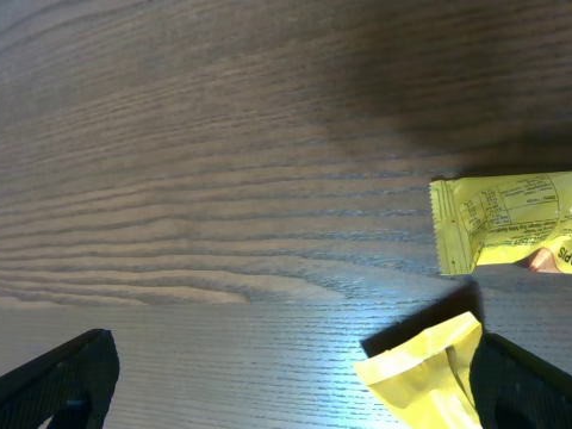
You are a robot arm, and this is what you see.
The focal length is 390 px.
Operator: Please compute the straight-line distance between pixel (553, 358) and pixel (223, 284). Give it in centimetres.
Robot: 17.5 centimetres
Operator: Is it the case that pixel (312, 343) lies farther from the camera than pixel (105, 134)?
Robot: no
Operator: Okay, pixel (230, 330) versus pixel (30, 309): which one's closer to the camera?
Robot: pixel (230, 330)
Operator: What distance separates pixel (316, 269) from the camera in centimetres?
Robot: 21.5 centimetres
